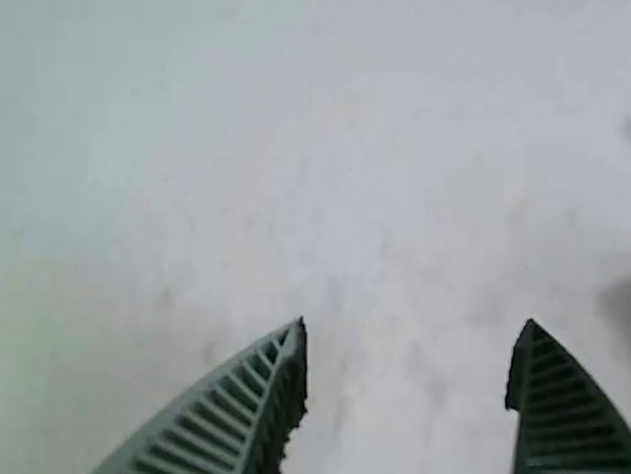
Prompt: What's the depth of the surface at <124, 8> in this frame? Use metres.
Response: approx. 0.36 m

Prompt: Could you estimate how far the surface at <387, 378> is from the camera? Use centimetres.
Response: approx. 21 cm

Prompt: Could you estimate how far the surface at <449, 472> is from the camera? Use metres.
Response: approx. 0.19 m

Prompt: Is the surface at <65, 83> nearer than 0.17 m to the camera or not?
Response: nope

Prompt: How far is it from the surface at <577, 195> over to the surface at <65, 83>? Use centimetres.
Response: approx. 27 cm

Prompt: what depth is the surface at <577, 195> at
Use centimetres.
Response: approx. 25 cm

